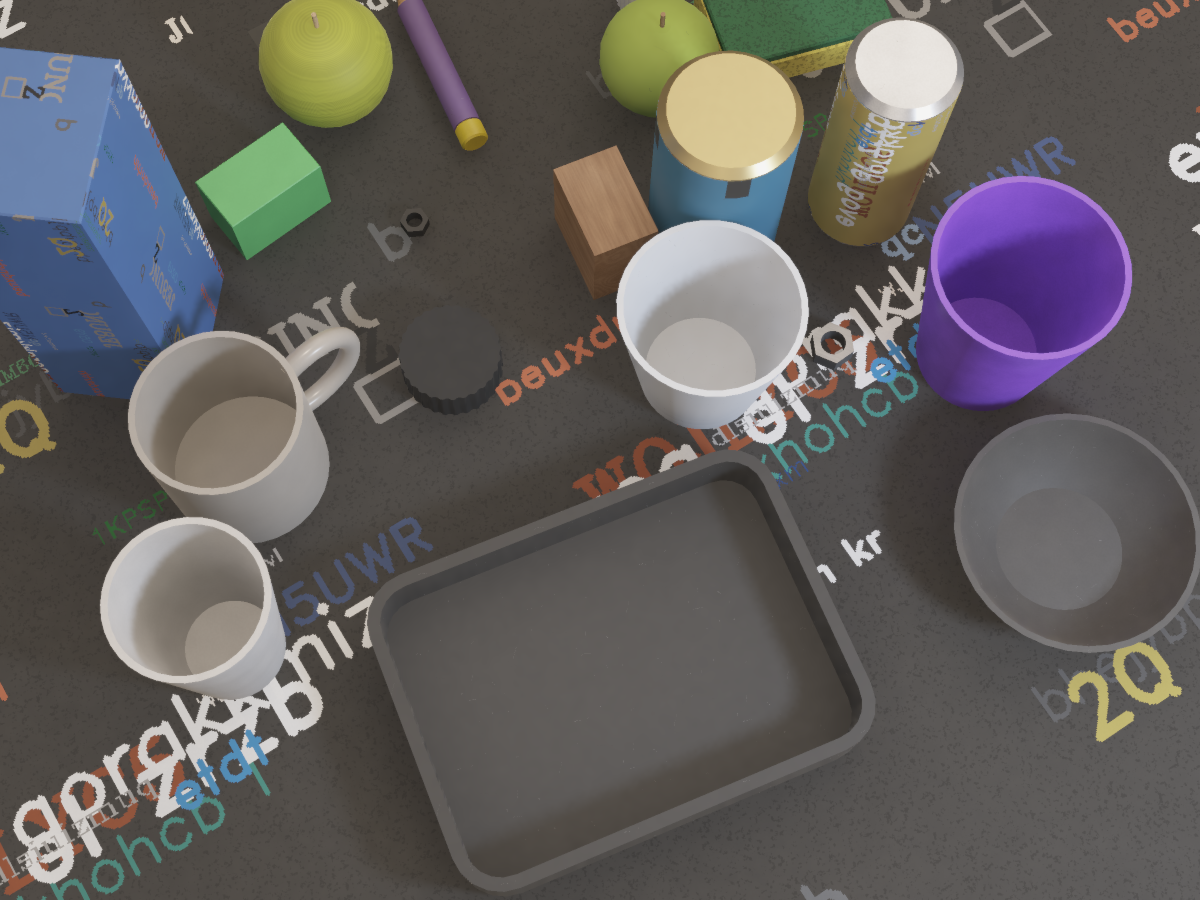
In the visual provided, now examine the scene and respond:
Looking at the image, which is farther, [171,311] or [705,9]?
[705,9]

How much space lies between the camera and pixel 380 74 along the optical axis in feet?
2.72

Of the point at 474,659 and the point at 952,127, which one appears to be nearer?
the point at 474,659

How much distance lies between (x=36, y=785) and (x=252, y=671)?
128 millimetres

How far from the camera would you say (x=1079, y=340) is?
761mm

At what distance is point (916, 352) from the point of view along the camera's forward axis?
0.82 meters

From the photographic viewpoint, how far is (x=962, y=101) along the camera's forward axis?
2.867 feet

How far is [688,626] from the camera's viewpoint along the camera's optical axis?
2.552 feet

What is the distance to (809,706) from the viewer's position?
0.77 m

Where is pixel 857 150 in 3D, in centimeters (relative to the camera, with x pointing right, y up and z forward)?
(11.9, 13.8, 75.8)

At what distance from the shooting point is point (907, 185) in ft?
2.57

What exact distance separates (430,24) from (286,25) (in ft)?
0.29

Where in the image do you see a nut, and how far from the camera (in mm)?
[414, 215], 845 mm

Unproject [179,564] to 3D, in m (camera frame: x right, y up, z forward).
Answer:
(-0.186, -0.051, 0.725)

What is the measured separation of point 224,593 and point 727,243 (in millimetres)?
287

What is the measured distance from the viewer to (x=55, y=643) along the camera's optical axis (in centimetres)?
77.5

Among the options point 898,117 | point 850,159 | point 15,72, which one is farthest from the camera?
point 850,159

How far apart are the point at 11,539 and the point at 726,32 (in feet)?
1.44
